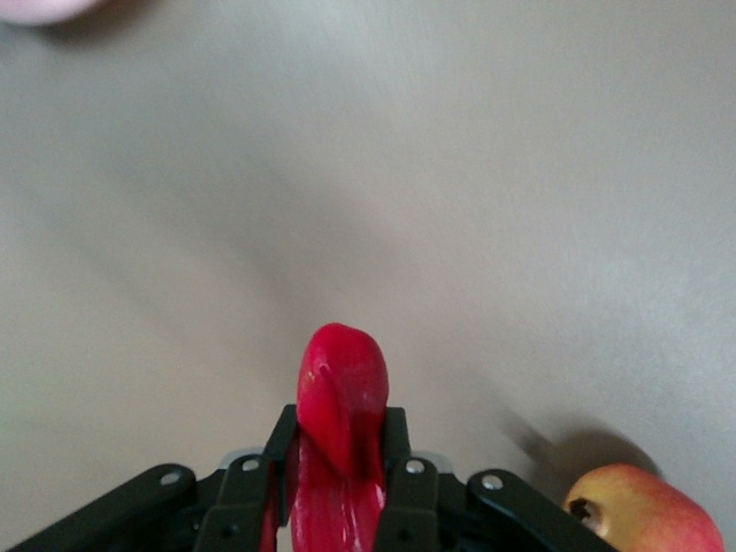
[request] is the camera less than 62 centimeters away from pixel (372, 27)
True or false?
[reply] True
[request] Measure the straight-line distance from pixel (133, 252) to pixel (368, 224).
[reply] 17.6 centimeters
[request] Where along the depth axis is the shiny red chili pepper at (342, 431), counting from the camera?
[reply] 12.9 centimeters
